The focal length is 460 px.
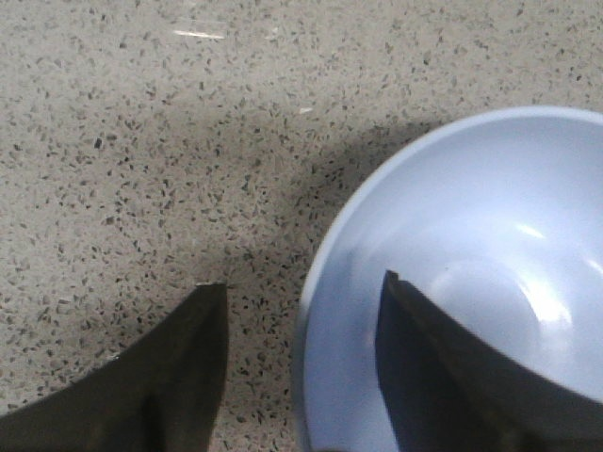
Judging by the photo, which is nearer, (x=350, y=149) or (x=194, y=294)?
(x=194, y=294)

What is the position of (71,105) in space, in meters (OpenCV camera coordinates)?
(-0.084, -0.036, 0.169)

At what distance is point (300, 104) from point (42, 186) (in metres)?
0.10

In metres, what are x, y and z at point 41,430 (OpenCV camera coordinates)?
(-0.034, 0.030, 0.061)

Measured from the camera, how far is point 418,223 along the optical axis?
0.16 meters

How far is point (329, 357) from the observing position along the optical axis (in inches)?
5.34

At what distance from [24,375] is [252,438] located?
7.8cm

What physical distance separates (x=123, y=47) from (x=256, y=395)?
0.442 ft

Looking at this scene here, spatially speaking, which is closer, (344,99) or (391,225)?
(391,225)

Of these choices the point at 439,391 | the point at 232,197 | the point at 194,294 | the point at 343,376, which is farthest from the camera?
the point at 232,197

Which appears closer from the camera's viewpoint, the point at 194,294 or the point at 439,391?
the point at 439,391

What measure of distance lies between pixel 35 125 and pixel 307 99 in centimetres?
9.9

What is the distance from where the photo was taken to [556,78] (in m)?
0.19

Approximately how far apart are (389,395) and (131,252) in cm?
10.1

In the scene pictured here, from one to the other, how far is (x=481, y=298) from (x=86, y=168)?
0.15m

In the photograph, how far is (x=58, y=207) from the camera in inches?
6.42

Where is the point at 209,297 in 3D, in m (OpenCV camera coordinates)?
(-0.021, 0.021, 0.106)

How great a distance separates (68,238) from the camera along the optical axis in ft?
0.53

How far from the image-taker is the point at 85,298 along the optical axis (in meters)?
0.16

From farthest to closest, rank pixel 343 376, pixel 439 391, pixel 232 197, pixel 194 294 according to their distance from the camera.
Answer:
1. pixel 232 197
2. pixel 343 376
3. pixel 194 294
4. pixel 439 391

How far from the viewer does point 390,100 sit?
0.18 meters

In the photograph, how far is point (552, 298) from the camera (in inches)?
6.77

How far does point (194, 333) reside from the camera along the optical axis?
90 mm
